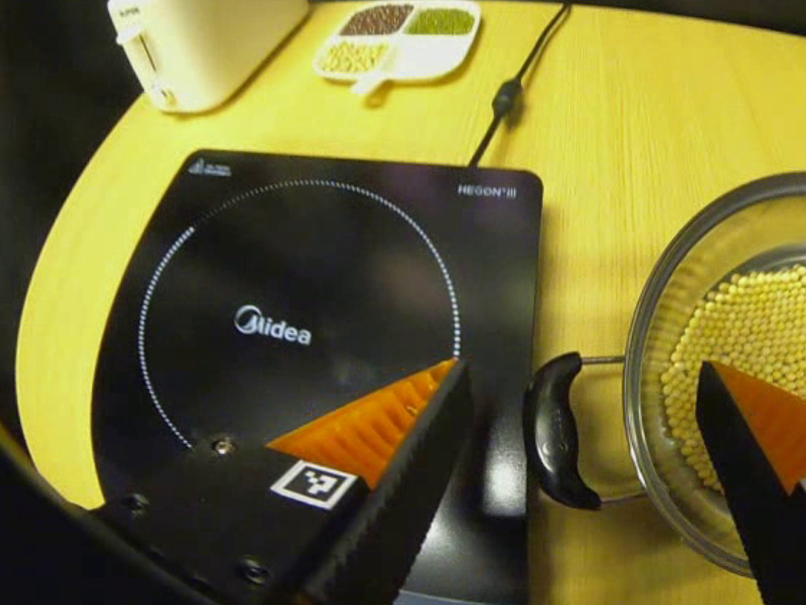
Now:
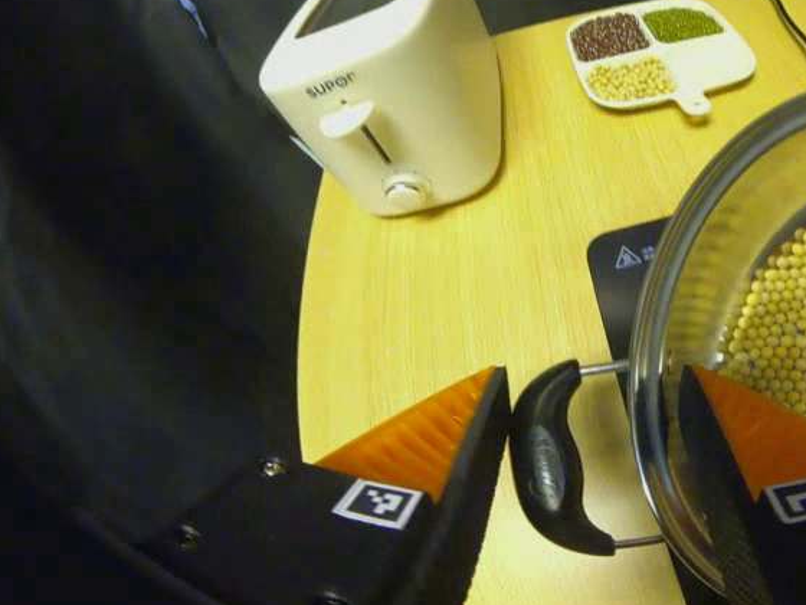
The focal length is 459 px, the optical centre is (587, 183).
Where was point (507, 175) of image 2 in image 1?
[234, 104]
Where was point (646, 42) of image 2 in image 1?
[395, 30]
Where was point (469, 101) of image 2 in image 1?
[225, 46]
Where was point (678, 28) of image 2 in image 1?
[433, 24]
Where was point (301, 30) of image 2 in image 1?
out of view
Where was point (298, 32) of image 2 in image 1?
out of view
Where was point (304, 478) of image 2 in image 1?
on the gripper
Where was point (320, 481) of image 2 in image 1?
on the gripper
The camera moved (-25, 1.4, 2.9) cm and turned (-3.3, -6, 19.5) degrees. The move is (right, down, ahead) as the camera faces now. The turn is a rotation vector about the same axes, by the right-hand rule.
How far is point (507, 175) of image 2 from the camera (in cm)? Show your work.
Match in image 1: (234, 104)
Lens distortion: too large to triangulate
Depth by eye ≈ 33.8 cm
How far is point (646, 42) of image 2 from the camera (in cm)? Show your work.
Match in image 1: (395, 30)
Lens distortion: too large to triangulate
Depth by eye ≈ 38.9 cm
